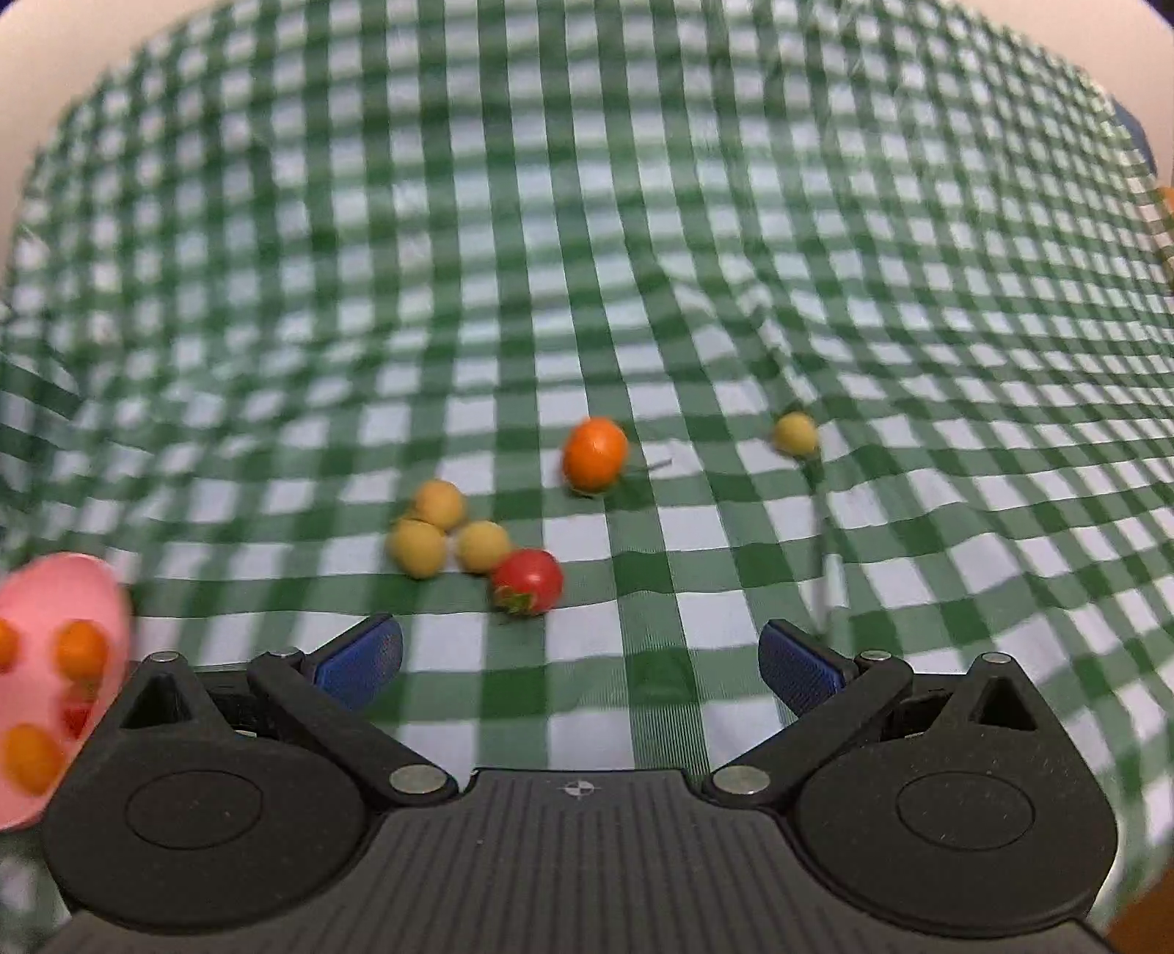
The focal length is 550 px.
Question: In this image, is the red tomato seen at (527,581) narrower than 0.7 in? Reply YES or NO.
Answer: NO

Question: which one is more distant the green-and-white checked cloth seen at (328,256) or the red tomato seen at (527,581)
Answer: The green-and-white checked cloth

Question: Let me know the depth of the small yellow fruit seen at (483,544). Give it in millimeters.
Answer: 253 mm

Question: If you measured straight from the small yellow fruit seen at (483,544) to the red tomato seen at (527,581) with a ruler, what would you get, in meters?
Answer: 0.037 m

